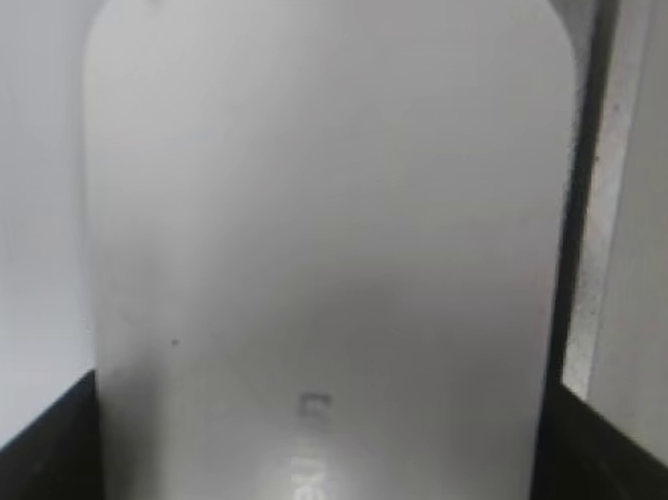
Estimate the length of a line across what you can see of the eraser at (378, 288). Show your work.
Actual size: about 6.0 cm
Opposite edges: (93, 288), (553, 288)
Size in pixels = 553 - 93 = 460 px
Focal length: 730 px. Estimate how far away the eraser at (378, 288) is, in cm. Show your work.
Depth = focal length * actual size / size in pixels = 730 * 6.0 / 460 = 9.5 cm
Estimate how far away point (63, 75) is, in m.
0.129
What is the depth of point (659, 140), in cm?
12.7
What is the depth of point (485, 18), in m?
0.088
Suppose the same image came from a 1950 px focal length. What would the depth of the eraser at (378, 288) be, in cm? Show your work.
Depth = focal length * actual size / size in pixels = 1950 * 6.0 / 460 = 25.4 cm
